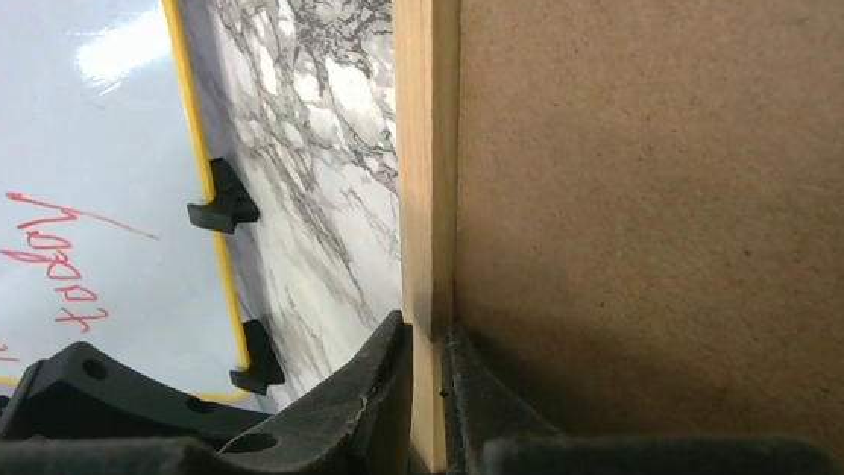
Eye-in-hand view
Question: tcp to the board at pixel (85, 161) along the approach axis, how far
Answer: ~0.191 m

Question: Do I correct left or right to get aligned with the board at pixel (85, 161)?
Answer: left

